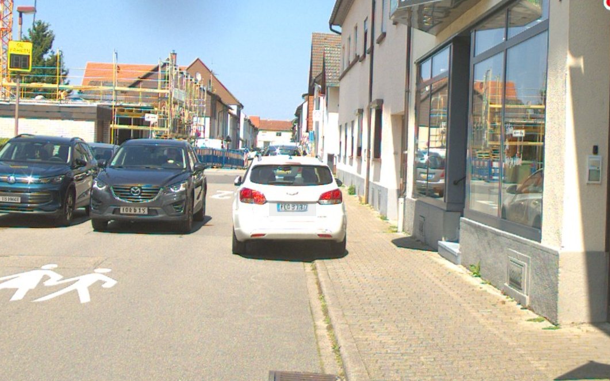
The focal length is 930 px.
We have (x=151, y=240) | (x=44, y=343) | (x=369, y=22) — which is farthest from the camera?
(x=369, y=22)

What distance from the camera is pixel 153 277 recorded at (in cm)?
1151

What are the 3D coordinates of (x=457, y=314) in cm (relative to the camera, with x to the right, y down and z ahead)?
(149, 115, 906)

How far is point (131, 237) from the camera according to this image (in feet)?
53.2

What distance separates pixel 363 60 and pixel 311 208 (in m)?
17.2

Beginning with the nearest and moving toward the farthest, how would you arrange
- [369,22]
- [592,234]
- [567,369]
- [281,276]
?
1. [567,369]
2. [592,234]
3. [281,276]
4. [369,22]

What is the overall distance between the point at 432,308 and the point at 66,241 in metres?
7.86

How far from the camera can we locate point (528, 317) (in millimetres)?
8702

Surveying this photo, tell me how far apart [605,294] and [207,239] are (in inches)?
365

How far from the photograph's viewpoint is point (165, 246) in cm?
1509

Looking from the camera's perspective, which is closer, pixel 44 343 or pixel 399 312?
pixel 44 343

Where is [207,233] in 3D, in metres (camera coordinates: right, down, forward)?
(-1.83, 0.76, 17.48)

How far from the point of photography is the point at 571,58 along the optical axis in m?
8.31

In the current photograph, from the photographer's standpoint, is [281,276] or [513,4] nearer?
[513,4]

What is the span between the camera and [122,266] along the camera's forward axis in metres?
12.3

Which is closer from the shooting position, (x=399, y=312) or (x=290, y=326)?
(x=290, y=326)

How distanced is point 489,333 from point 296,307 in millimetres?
2381

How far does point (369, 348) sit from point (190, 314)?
2.27 metres

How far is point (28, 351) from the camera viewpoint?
7.08 meters

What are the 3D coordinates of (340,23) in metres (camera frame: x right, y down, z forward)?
(1.63, -7.38, 42.79)

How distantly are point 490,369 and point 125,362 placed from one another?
2.66m

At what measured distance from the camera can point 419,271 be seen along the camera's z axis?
40.2 feet

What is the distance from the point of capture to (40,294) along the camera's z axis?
9843mm
